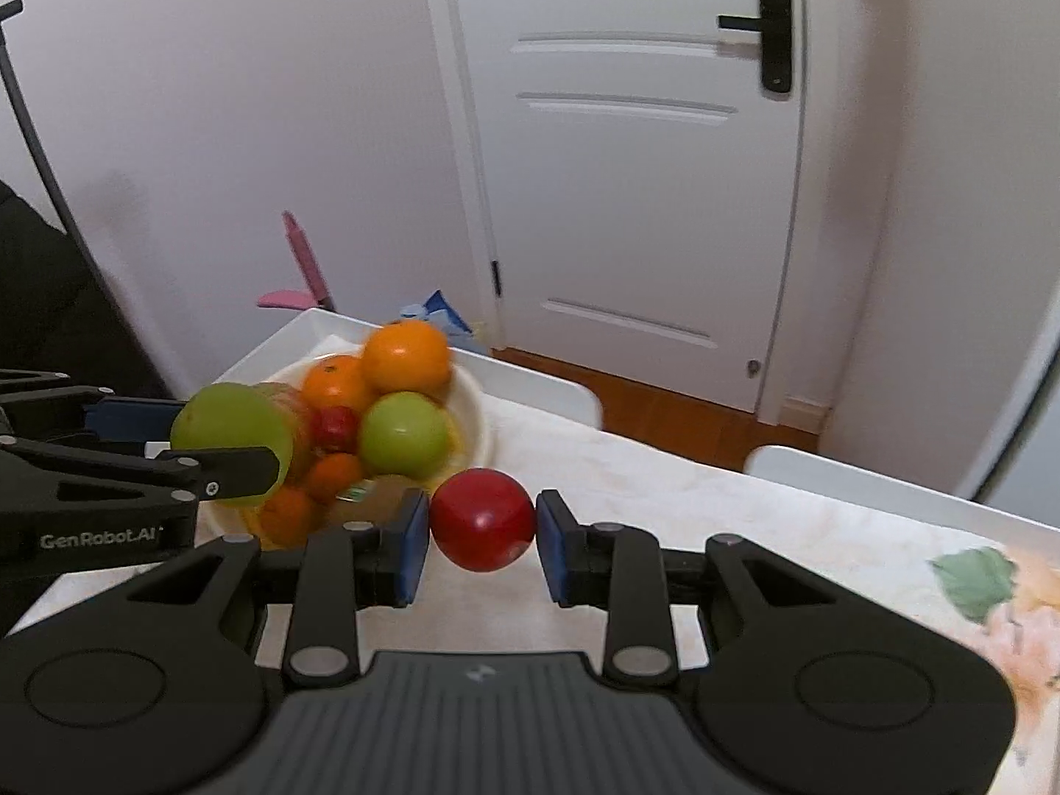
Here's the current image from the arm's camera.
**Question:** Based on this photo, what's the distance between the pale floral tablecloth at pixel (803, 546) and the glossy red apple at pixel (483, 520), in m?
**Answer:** 0.236m

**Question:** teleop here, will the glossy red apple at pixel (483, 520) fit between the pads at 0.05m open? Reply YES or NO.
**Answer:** YES

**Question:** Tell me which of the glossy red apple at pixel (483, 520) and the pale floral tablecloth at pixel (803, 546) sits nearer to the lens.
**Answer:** The glossy red apple

